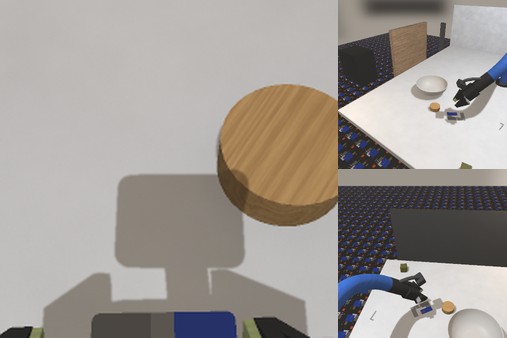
[INFO] the cylinder at (x=288, y=154) distance to camera: 17.9 centimetres
[INFO] the surface at (x=273, y=49) distance to camera: 23.1 centimetres
[INFO] the surface at (x=185, y=70) distance to camera: 22.7 centimetres
